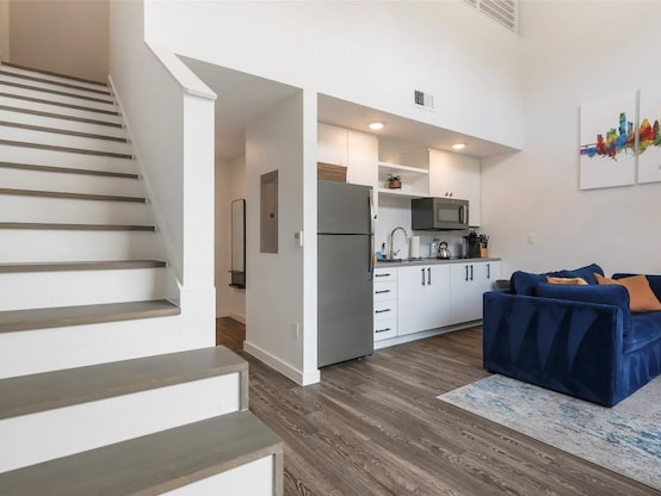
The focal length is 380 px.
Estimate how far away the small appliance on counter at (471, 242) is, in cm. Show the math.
Edge pixels: (471, 230), (474, 258)
Physical span ~ 40.0 cm
Span in the image = sqrt((474 - 471)**2 + (258 - 230)**2) = 28 px
Distance = focal length * physical span / span in the image = 380 * 40.0 / 28 = 542.9 cm
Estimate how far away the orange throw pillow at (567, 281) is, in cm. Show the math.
Edge pixels: (546, 280), (587, 281)
Physical span ~ 33.8 cm
Span in the image = sqrt((587 - 546)**2 + (281 - 280)**2) = 41 px
Distance = focal length * physical span / span in the image = 380 * 33.8 / 41 = 313.3 cm
